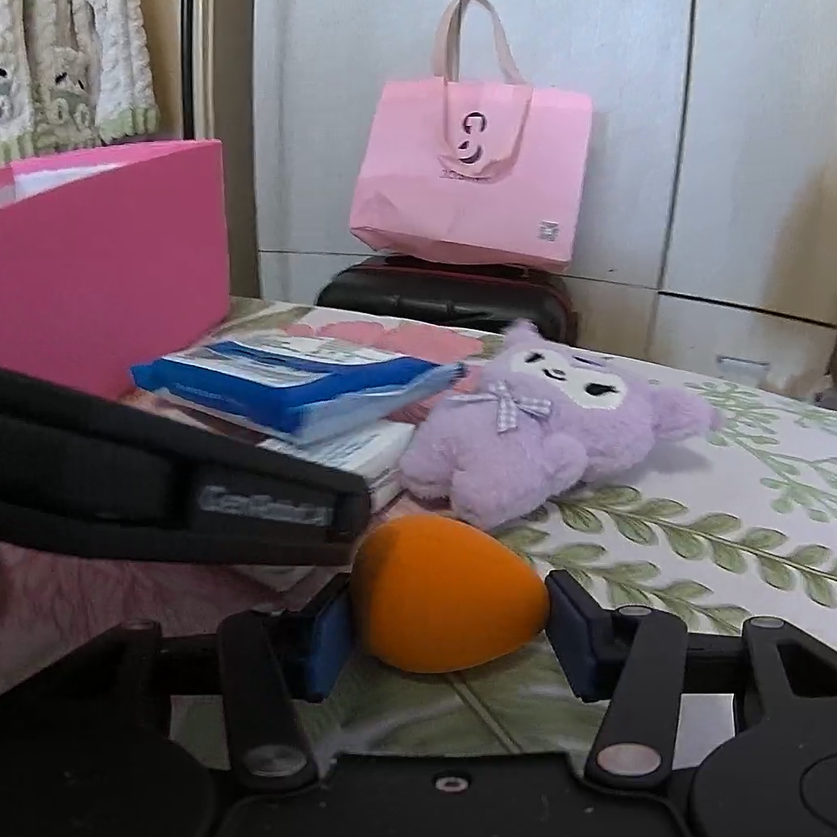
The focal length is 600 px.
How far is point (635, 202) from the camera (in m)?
0.85
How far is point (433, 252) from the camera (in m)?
0.81
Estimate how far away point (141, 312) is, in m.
0.26
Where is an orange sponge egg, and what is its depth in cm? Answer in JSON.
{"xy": [447, 595], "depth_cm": 12.2}
